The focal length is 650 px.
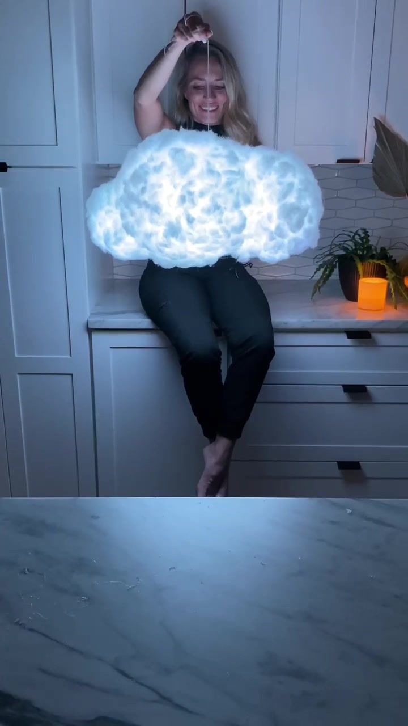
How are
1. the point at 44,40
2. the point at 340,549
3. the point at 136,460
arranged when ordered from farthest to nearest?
the point at 136,460 → the point at 44,40 → the point at 340,549

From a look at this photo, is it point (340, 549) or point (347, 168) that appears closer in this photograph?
point (340, 549)

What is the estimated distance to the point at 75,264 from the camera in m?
2.07

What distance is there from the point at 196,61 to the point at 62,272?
75 centimetres

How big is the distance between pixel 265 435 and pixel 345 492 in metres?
0.37

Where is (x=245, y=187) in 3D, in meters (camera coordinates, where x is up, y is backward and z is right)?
(0.23, -0.86, 0.06)

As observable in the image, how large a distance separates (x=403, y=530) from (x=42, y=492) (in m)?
1.72

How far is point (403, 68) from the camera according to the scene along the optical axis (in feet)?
7.03

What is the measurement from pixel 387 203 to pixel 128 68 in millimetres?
1116

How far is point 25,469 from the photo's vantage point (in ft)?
7.51

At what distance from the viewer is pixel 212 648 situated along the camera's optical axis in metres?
0.64

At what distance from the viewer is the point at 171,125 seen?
200 cm

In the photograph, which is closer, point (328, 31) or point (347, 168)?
point (328, 31)

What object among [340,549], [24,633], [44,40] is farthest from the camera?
[44,40]

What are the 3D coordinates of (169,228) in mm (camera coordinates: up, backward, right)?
(186, -903, -48)

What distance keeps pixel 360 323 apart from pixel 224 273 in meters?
0.47

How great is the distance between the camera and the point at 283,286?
2545 millimetres

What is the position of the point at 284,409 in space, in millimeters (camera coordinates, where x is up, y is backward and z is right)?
(-156, -2189, 270)

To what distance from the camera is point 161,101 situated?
2158mm

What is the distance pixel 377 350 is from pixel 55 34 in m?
1.38

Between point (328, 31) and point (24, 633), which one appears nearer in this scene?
point (24, 633)

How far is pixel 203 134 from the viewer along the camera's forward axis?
856 mm

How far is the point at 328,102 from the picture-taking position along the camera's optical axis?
218 cm
